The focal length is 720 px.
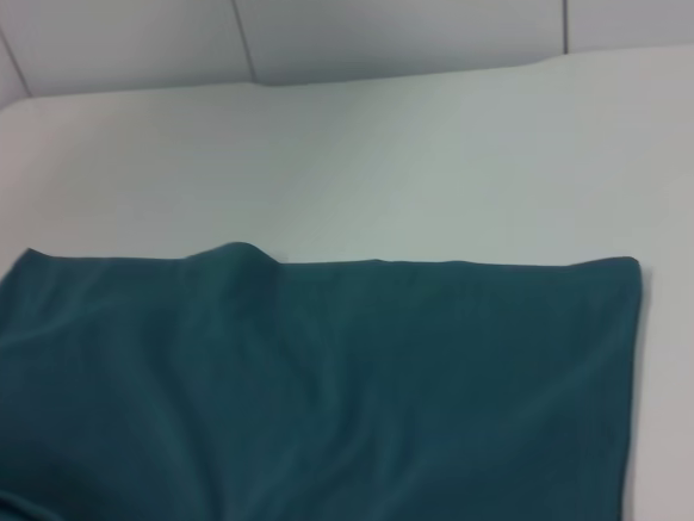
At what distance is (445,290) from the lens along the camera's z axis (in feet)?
1.628

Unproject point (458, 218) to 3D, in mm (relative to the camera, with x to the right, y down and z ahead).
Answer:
(88, -33, 572)

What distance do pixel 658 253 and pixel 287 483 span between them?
0.287 meters

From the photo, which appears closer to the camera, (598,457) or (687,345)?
(598,457)

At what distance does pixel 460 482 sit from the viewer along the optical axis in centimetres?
36.5

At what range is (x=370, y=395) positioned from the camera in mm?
426

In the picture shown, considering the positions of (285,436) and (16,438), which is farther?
(16,438)

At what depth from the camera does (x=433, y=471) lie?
1.228 feet

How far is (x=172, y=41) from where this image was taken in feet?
3.075

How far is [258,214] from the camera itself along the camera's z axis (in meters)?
0.649

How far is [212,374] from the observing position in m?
0.470

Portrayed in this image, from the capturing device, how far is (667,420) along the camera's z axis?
1.224ft

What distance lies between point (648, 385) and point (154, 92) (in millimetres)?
787

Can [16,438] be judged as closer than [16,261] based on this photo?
Yes

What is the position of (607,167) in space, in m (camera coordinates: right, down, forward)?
(0.211, -0.075, 0.589)

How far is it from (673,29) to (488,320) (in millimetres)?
461

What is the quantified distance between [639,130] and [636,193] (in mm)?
105

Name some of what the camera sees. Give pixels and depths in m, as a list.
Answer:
- wall [382,26]: 0.833 m
